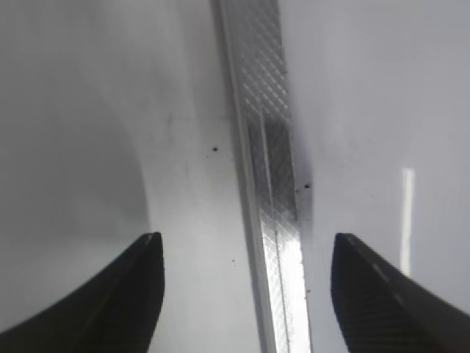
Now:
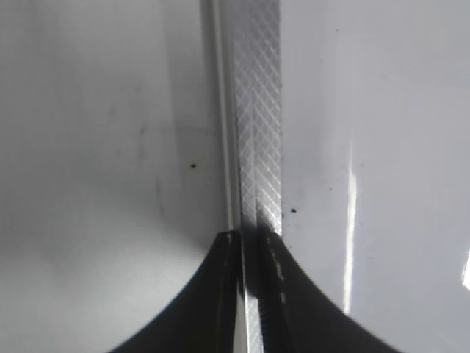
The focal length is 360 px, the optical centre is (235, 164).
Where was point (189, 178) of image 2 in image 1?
[211, 159]
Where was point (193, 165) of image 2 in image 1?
[215, 149]
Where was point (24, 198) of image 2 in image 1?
[77, 179]
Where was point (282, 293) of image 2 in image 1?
on the gripper
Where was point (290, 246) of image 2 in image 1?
[307, 220]
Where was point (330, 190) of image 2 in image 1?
[342, 167]
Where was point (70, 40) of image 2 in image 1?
[108, 46]
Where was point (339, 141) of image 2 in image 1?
[347, 122]
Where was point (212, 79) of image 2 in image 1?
[227, 71]
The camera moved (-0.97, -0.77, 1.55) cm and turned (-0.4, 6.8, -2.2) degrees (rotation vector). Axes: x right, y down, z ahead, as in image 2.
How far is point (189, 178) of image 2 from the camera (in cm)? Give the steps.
Same point in image 1: (211, 159)
Lens distortion: small
Without the rotation = (211, 159) rotated by (0.4, -6.8, 2.2) degrees = (168, 155)
Parallax in y = 155 − 178 = -23 px
Pixels from centre = 155 − 164 = -9 px
Depth = (focal length × move down − pixels from centre × move ahead) / parallax = (360 × (-0.77) − (-9) × 1.55) / (-23) = (-277.2 − (-13.95)) / (-23) = -263.25 / (-23) = 11.4 cm
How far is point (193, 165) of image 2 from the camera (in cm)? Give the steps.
Same point in image 1: (215, 149)
Lens distortion: small
Without the rotation = (215, 149) rotated by (0.4, -6.8, 2.2) degrees = (172, 145)
Parallax in x = 172 − 193 = -21 px
Pixels from centre = 172 − 235 = -63 px
Depth = (focal length × move right − pixels from centre × move ahead) / parallax = (360 × (-0.97) − (-63) × 1.55) / (-21) = (-349.2 − (-97.65)) / (-21) = -251.55 / (-21) = 12.0 cm
